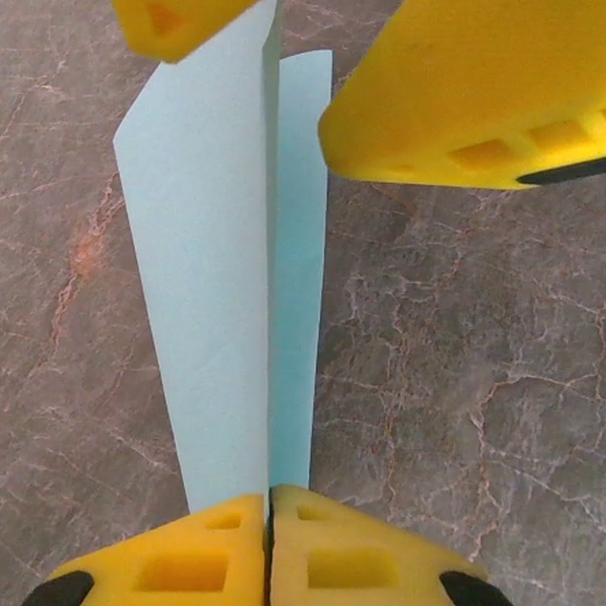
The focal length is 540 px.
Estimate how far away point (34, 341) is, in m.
0.158
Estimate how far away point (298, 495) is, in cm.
8.6
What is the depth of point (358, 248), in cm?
15.8
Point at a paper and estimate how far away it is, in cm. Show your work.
Location: (195, 140)
Edges: (137, 248), (315, 254)
Apparent size = √((315 - 137)² + (254 - 248)²) = 178 px
Physical size ≈ 5.6 cm
Depth = focal length × physical size / apparent size = 540 × 5.6 / 178 = 17.0 cm
